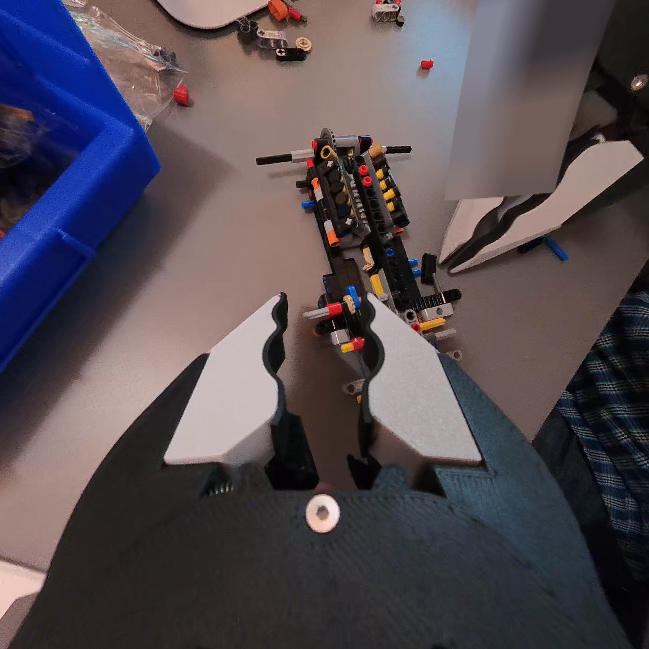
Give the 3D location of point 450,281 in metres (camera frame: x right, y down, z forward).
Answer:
(0.096, -0.033, 0.208)

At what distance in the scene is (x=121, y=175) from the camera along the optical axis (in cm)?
13.7

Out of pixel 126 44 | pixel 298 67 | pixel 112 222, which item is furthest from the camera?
pixel 298 67

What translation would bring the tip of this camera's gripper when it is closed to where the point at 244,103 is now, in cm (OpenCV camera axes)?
(-6.0, -15.1, 5.4)

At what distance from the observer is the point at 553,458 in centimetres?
28.4

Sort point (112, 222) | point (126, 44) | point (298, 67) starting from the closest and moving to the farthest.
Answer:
point (112, 222)
point (126, 44)
point (298, 67)

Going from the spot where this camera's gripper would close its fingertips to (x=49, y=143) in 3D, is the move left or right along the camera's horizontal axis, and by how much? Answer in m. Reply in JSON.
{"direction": "left", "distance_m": 0.138}

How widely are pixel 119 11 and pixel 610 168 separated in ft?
1.124

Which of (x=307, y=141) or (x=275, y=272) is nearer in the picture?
(x=275, y=272)

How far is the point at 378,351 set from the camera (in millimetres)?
96

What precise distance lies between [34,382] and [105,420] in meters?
0.044

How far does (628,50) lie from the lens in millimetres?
120

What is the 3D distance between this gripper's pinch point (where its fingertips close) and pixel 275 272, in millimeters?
52

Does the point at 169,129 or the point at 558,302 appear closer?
the point at 169,129

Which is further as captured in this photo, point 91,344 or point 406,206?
point 406,206

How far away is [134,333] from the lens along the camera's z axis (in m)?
0.164

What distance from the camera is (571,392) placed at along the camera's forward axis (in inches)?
11.06

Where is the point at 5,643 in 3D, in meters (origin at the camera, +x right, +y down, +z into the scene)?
(-0.152, 0.152, 0.130)

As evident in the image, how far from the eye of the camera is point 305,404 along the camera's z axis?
0.570ft

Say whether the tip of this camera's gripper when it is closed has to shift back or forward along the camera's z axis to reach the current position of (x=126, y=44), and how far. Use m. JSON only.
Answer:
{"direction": "forward", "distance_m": 0.032}

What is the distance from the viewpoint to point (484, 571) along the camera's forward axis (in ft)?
0.139

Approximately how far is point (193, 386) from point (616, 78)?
0.726ft

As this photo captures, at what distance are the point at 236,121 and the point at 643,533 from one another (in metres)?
0.505

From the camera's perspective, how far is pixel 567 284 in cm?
22.5

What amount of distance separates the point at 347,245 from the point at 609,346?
0.835ft

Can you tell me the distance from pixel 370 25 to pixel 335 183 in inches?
7.56

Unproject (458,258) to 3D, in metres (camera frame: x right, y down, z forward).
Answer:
(0.096, -0.047, 0.195)
